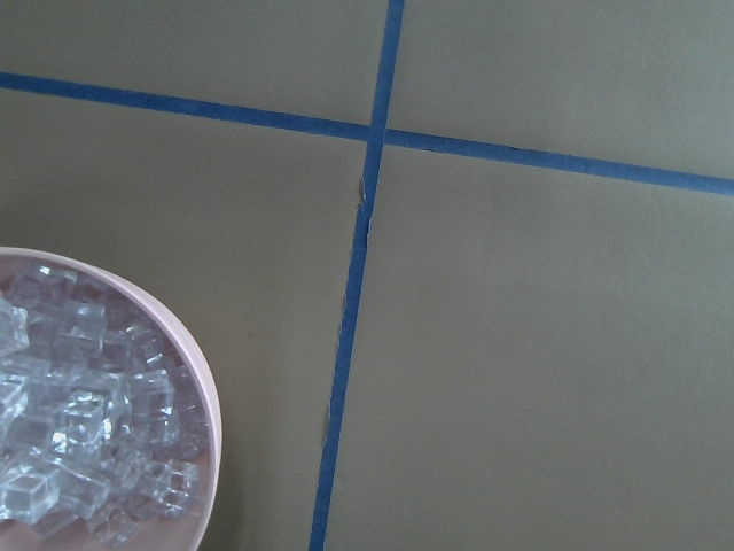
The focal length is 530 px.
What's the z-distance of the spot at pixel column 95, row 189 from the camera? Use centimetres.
34.2 centimetres or so.
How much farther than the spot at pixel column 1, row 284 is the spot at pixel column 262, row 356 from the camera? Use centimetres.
That's about 6.2 centimetres.
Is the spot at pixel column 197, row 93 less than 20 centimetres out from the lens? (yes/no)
No
